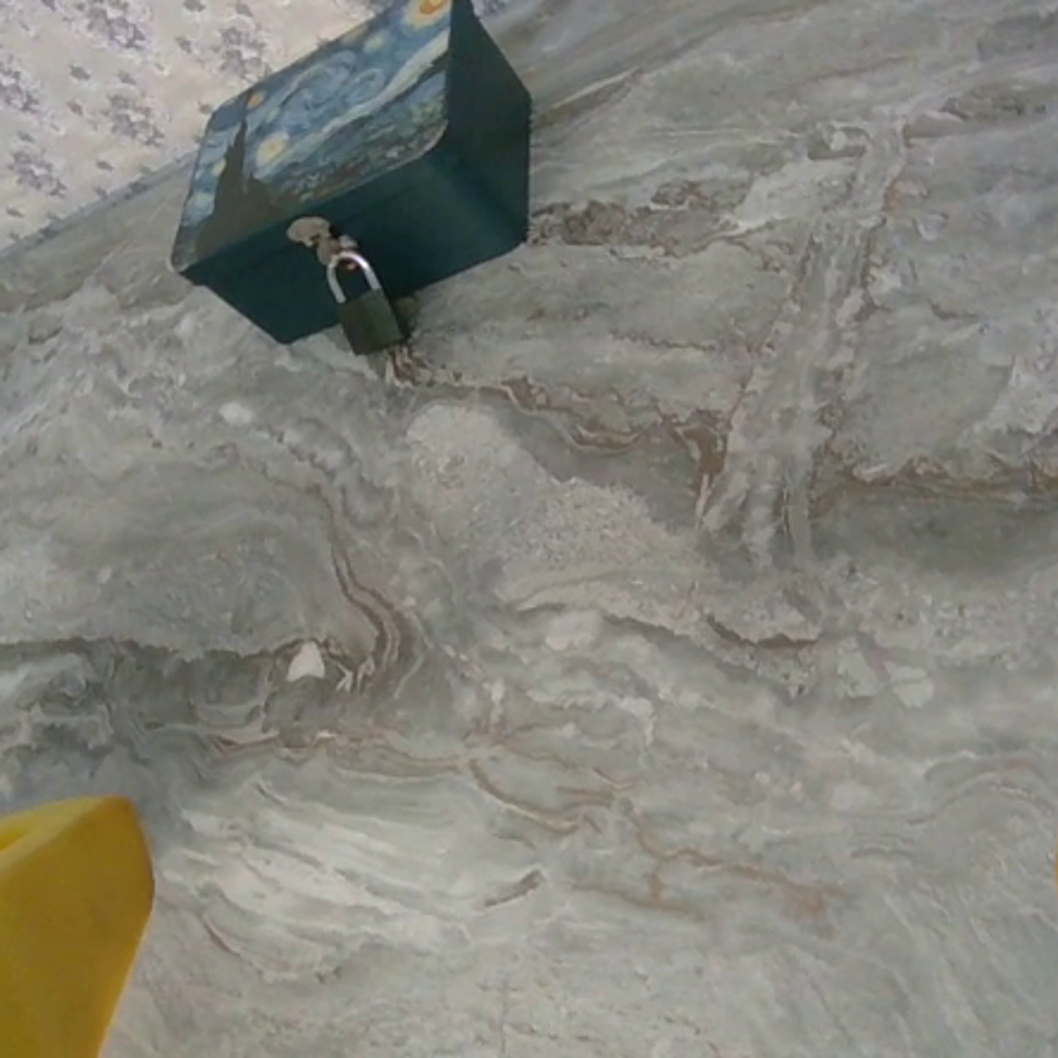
Is the width of the box at column 389, row 139 smaller than 300 millimeters?
(A) No
(B) Yes
B
Centring the painted lid horizontally in the frame: does it need to travel right or left?
(A) left
(B) right
B
